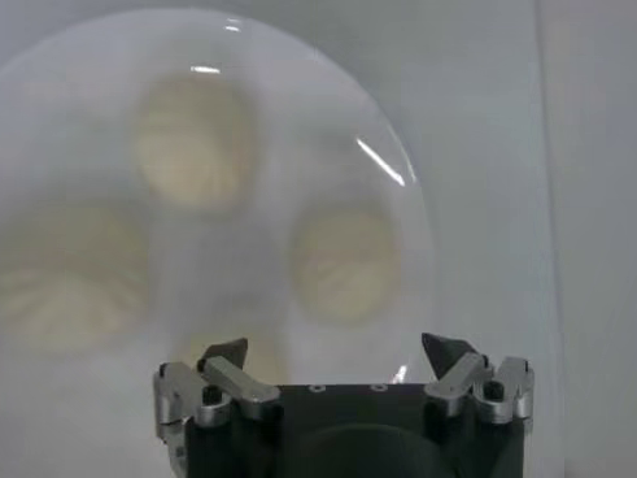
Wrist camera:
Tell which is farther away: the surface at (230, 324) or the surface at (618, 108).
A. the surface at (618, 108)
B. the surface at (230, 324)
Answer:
A
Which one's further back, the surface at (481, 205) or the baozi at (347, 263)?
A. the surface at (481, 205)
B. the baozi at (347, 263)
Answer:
A
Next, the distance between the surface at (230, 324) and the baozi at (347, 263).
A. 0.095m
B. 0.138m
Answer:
A
